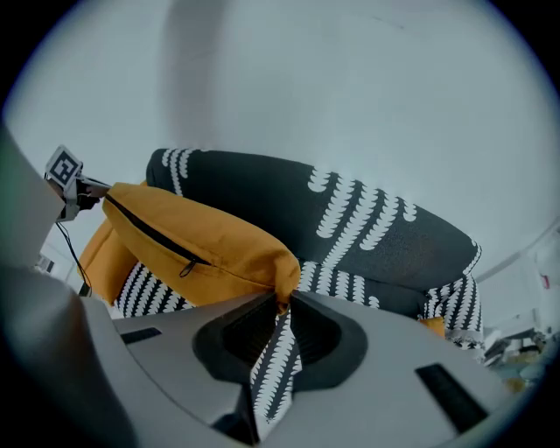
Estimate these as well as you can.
Say which is more distant from the camera: the spot at pixel <376, 271> or the spot at pixel <286, 153>.
The spot at pixel <376, 271>.

how far between the spot at pixel <286, 153> and the spot at pixel <396, 178>
No need to be exact.
28 centimeters.

Quick one: depth of the spot at pixel <291, 111>? No need to be exact.
23 centimeters.

The spot at pixel <193, 150> is how far from the camera? No need to be exact.
37 centimeters.

Depth of the spot at pixel <396, 178> from the viewer? No need to be exact.
25 centimeters.

Give the 3D distance separating the spot at pixel <277, 335> and the spot at pixel <192, 116>. No need to be exact.
69 centimeters.

For this image, determine the depth of the spot at pixel <277, 335>. No need to be exact.
30 centimeters.

